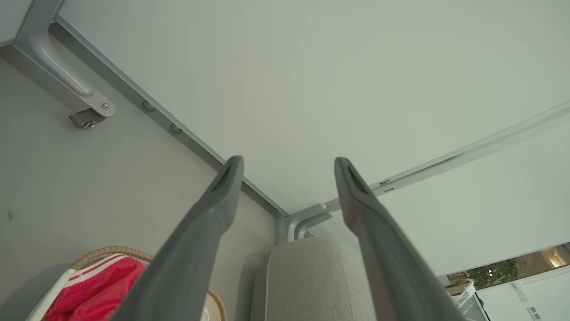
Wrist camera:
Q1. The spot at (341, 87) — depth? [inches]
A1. 23.1 in

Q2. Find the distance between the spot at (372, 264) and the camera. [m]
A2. 0.067 m

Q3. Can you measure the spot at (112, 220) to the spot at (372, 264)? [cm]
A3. 58.7 cm

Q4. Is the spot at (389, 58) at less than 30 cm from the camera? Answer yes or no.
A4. No

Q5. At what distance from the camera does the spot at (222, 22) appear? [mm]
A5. 480 mm

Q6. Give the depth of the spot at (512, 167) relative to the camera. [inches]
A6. 30.3 in

